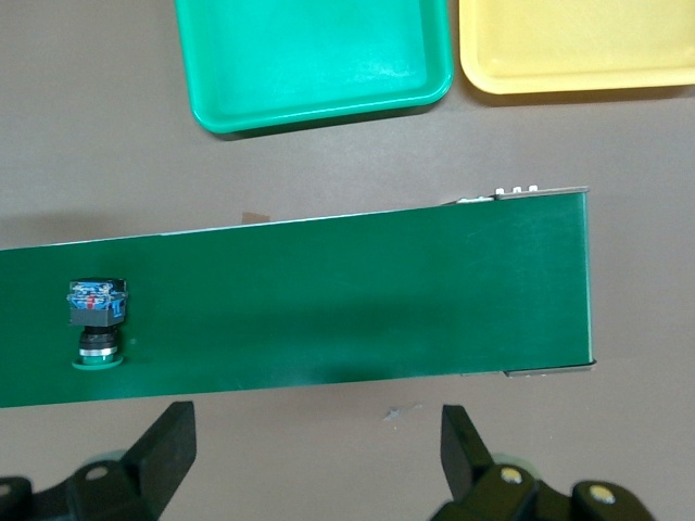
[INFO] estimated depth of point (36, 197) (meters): 0.447
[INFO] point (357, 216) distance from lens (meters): 0.362
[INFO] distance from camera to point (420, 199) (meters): 0.426
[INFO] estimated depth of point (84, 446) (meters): 0.473
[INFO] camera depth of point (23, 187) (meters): 0.446
